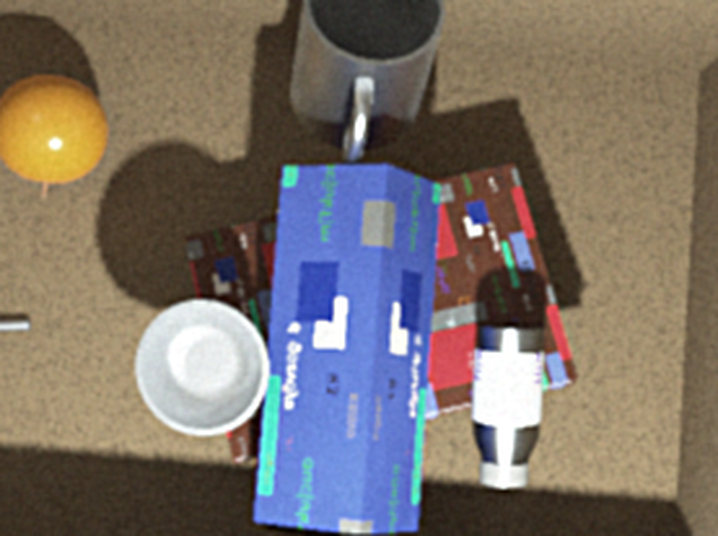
Work out how far the mug at [366, 32] is from the camera's viewpoint. Report lengths in metres. Round it. Digits only. -> 0.94
Is the surface at [631, 154] nearer the camera than the bowl at [200, 368] is? -> nope
How far is the surface at [73, 423] from where the picture was taken in metres? Round it. Digits only. -> 1.00
Quick check: how far is the bowl at [200, 368] from the surface at [346, 410] in metres? Round it. Digits only. -> 0.10
At what distance from the camera does the surface at [244, 107] appear in metres? Round it. Digits only. -> 1.03
How far does the surface at [587, 288] lie from the point of view of this shot in metres? Round it. Digits only. -> 1.02
How much distance separates the camera from the surface at [540, 480] in metres? Round it. Digits only. -> 1.01
The surface at [172, 273]: less than 2 m from camera? -> yep
